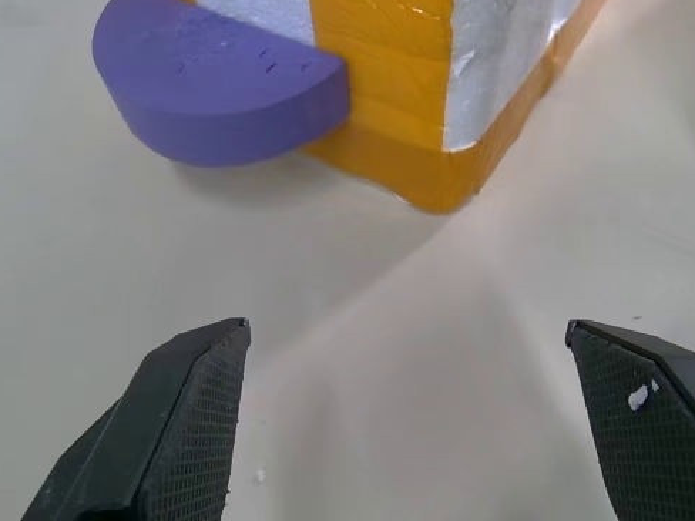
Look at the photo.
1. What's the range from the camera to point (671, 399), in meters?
Maybe 0.069 meters.
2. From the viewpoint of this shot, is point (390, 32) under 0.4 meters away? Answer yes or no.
yes
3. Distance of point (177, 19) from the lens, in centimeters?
I'd estimate 20.9 centimeters.
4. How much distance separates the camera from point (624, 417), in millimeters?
Roughly 81 millimeters.
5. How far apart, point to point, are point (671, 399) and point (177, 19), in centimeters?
Roughly 20.2 centimeters.
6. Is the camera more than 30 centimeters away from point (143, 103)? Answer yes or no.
no
